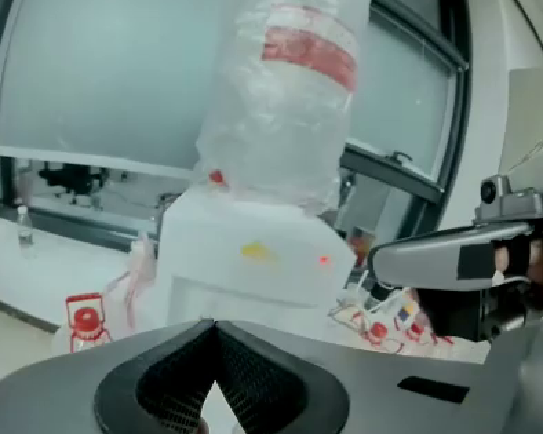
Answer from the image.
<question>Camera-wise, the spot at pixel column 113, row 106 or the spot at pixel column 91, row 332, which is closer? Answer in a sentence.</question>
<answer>Weighing the spot at pixel column 113, row 106 against the spot at pixel column 91, row 332 for camera distance, the nearer is the spot at pixel column 91, row 332.</answer>
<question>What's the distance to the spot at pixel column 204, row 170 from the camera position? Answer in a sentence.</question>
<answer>Seen from the camera, the spot at pixel column 204, row 170 lies at a depth of 13.9 in.</answer>
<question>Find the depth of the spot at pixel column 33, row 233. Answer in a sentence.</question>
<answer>Looking through the camera, the spot at pixel column 33, row 233 is about 23.2 in away.</answer>
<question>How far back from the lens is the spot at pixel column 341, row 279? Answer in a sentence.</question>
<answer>Along the camera's viewing axis, the spot at pixel column 341, row 279 is 12.7 in out.</answer>
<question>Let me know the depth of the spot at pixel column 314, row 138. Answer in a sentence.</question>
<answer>The distance from the camera to the spot at pixel column 314, row 138 is 12.2 in.</answer>
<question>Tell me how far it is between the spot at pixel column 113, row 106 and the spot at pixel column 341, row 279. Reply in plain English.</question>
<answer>Straight-line distance, the spot at pixel column 113, row 106 to the spot at pixel column 341, row 279: 39.6 in.</answer>
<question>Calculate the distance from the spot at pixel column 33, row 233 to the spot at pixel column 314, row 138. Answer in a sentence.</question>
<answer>From the spot at pixel column 33, row 233 to the spot at pixel column 314, row 138 it is 49.3 in.</answer>
